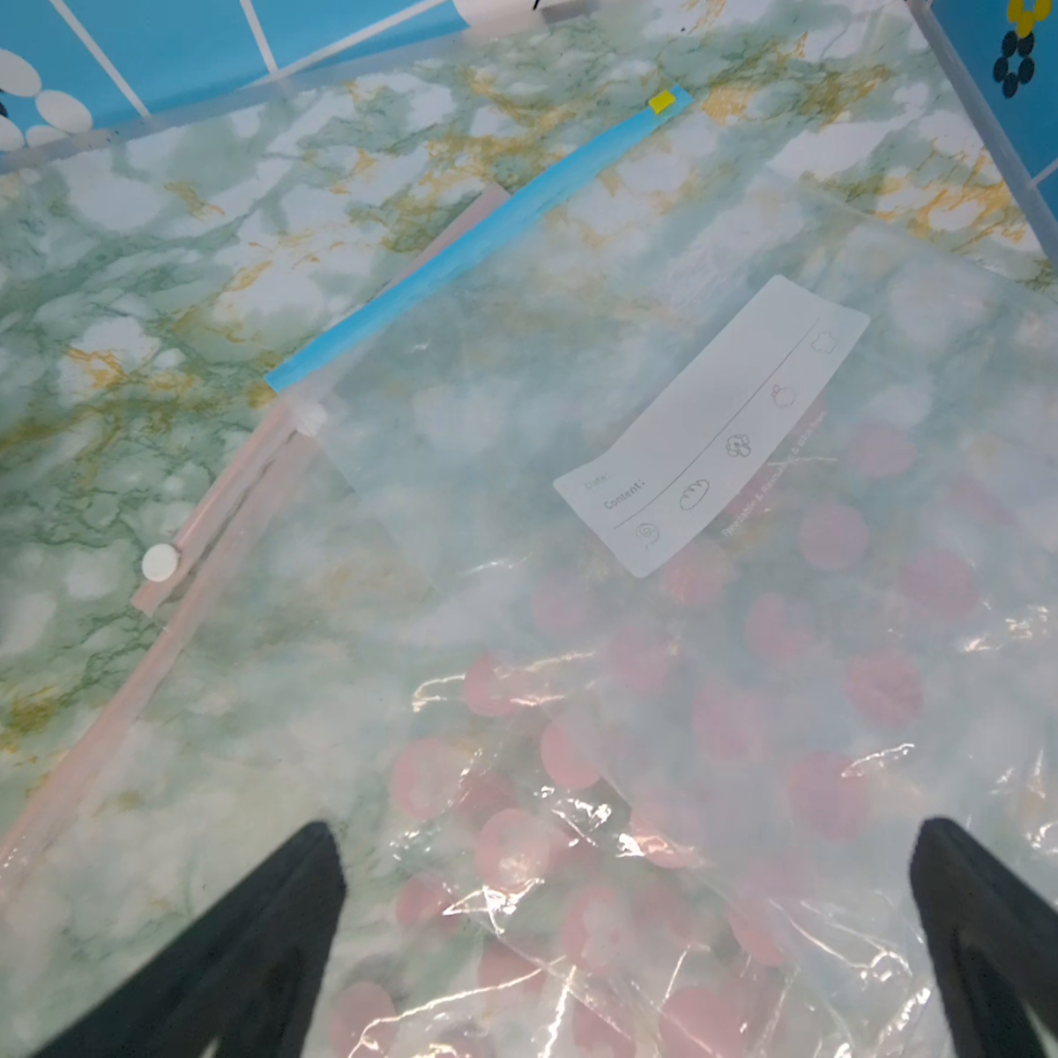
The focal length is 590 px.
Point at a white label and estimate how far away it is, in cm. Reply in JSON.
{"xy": [711, 422], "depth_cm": 28.7}
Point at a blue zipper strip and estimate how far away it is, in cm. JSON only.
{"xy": [467, 246], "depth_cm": 31.5}
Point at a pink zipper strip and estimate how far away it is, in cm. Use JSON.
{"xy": [100, 734], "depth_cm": 25.2}
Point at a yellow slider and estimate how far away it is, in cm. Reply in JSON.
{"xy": [661, 99], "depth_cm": 34.1}
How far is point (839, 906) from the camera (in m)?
0.230
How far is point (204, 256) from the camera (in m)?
0.318
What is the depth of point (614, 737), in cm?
24.8
